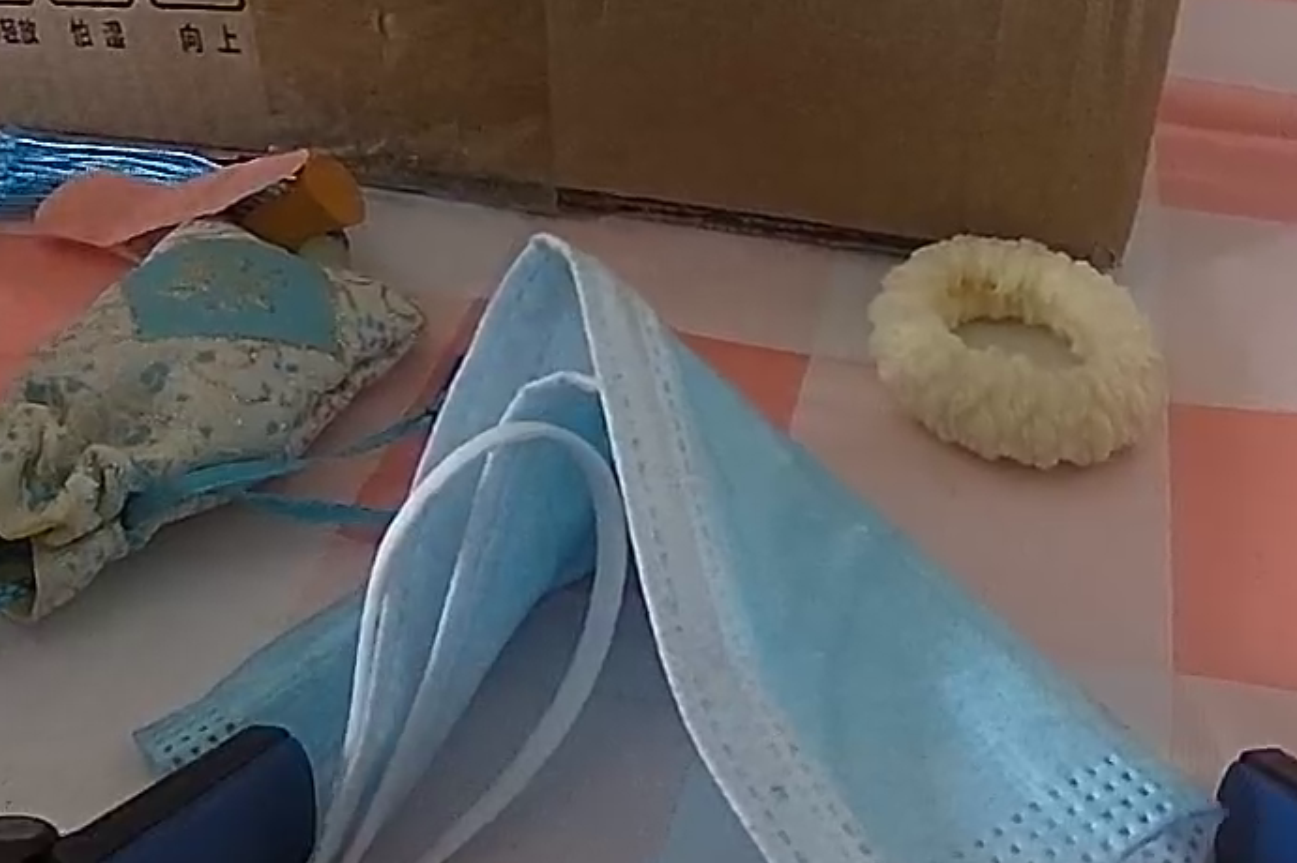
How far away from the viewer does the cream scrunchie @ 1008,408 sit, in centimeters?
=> about 19.6 cm
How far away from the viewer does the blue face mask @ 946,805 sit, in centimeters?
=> about 11.7 cm
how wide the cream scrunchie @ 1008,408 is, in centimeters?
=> about 4.6 cm
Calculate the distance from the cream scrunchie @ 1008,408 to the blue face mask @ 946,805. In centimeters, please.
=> about 8.9 cm
